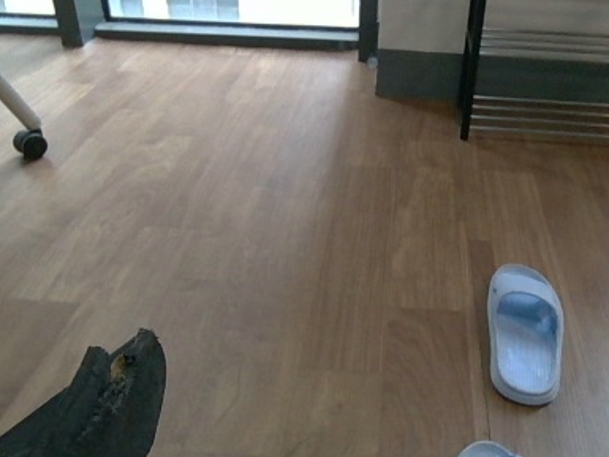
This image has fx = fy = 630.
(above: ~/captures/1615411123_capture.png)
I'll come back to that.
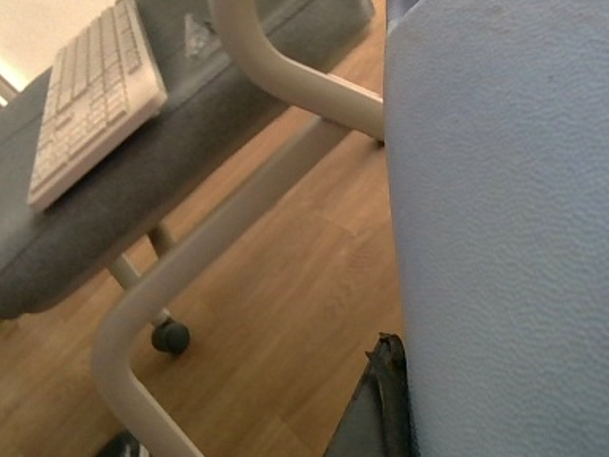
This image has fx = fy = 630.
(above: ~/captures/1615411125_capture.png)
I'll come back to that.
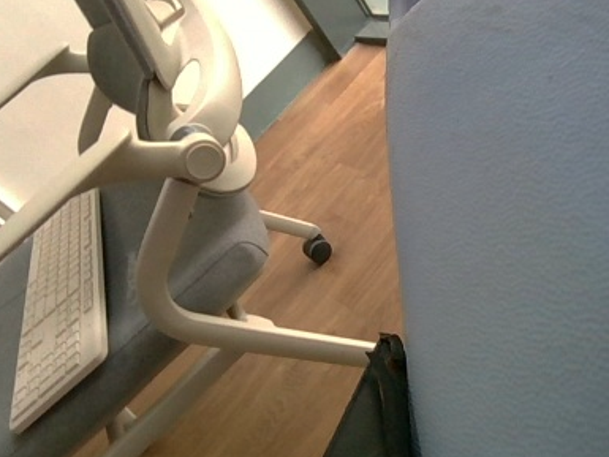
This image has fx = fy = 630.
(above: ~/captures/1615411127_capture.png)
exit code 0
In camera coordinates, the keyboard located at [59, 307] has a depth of 0.72 metres.
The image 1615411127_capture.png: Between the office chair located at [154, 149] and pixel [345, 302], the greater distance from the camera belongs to pixel [345, 302].
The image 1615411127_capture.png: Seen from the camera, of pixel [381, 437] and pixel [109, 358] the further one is pixel [109, 358].
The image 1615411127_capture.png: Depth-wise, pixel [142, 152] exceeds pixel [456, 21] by 0.45 metres.
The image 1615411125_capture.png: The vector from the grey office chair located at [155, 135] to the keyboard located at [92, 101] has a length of 0.10 metres.
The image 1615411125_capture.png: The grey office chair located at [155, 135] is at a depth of 0.51 metres.
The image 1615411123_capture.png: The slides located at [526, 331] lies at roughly 0.78 metres from the camera.
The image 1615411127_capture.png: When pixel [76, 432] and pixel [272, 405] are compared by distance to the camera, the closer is pixel [76, 432].
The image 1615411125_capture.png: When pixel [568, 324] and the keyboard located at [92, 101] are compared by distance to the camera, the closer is pixel [568, 324].
